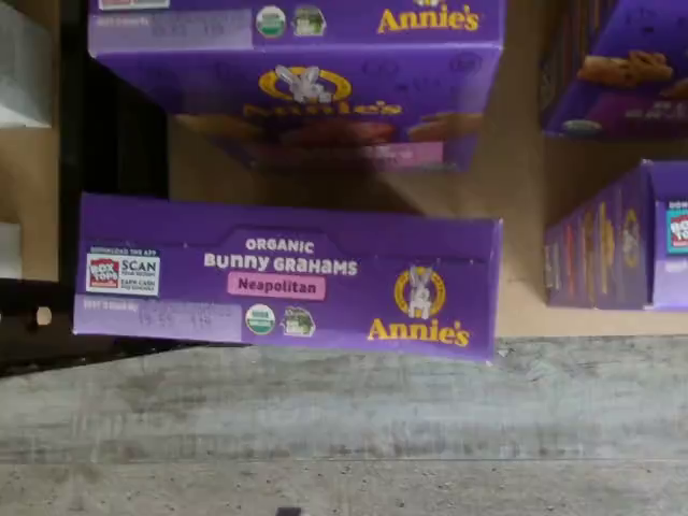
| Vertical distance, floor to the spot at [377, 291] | 275 millimetres |
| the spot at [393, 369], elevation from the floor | 0 millimetres |
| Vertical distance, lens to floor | 474 millimetres |
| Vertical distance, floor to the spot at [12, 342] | 216 millimetres |
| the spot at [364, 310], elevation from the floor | 275 millimetres |
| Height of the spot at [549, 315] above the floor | 70 millimetres |
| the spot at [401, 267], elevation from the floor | 275 millimetres |
